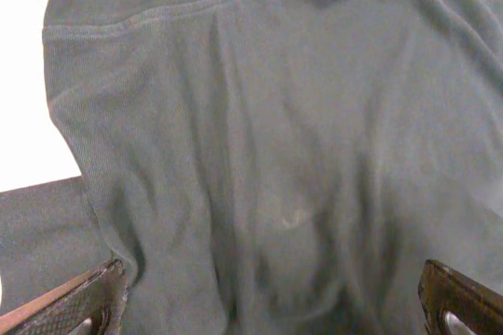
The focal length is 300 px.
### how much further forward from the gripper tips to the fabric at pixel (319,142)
About 0.162 m.

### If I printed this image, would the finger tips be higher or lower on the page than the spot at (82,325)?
Higher.

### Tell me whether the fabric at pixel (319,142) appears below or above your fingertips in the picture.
Above.

